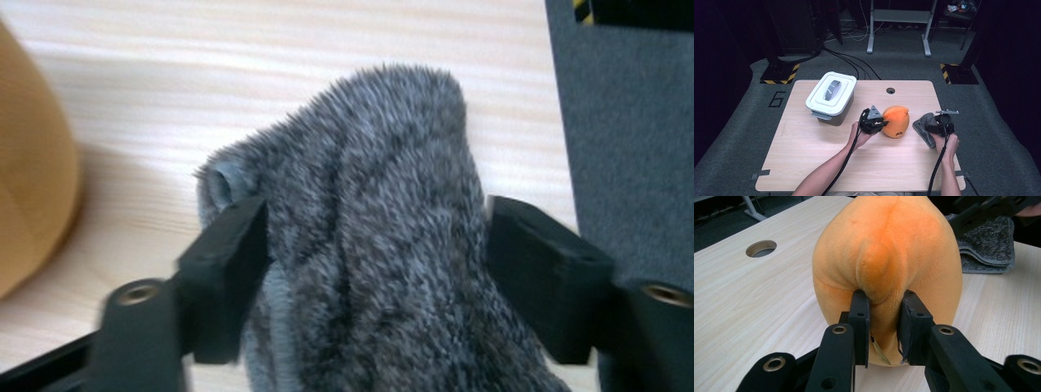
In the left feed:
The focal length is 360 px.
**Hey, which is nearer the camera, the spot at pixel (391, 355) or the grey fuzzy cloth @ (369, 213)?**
spot at pixel (391, 355)

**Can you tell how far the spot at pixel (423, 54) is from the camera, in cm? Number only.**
19.8

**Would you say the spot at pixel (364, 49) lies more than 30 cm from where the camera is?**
No

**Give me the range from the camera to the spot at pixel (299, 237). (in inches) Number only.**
5.6

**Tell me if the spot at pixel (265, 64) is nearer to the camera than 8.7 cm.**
No

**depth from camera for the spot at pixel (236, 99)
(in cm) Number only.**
18.7

